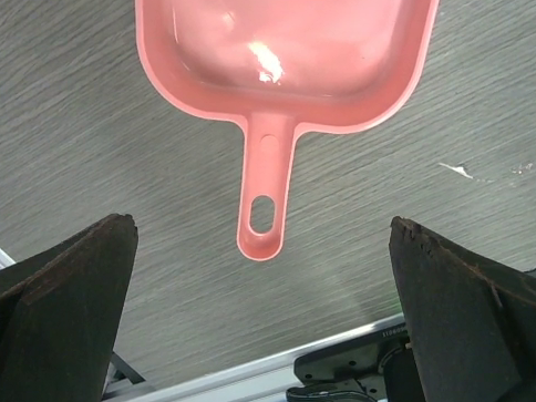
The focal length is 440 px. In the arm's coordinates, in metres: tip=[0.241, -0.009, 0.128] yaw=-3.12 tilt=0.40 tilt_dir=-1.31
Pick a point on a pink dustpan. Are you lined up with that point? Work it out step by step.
Pink dustpan: pixel (285, 14)
Spot straight below the gripper: (280, 127)
Error right in the image: about -0.001 m
Error up in the image: about 0.052 m
Image right, in the arm's axes = (cos(yaw), sin(yaw)) = (cos(-3.12), sin(-3.12)) = (-1.000, -0.022)
Image up, in the arm's axes = (-sin(yaw), cos(yaw)) = (0.022, -1.000)
Move = error right * image right + error up * image up = -0.001 * (-1.000, -0.022) + 0.052 * (0.022, -1.000) = (0.002, -0.052) m
Target = tip + move = (0.241, -0.009) + (0.002, -0.052) = (0.243, -0.061) m
Length of the move = sqrt(0.002^2 + (-0.052)^2) = 0.052 m
Lined up (within 0.02 m)? 0.052 >= 0.02, so no
